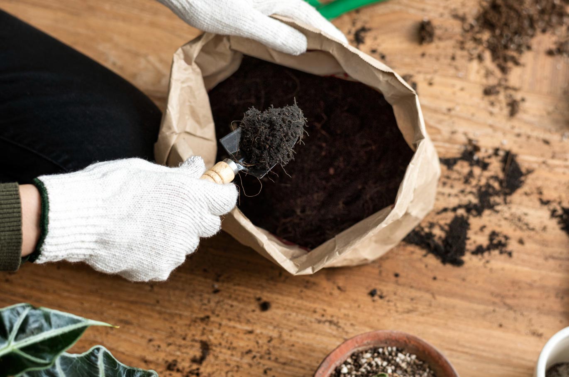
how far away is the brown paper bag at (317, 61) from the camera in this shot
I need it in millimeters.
Approximately 652 millimeters
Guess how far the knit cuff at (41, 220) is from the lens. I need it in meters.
Approximately 0.506 meters
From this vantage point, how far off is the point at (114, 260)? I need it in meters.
Approximately 0.553 meters
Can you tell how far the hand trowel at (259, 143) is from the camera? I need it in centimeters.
Approximately 56.7 centimeters
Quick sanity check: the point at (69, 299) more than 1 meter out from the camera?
No
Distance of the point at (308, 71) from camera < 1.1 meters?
Yes
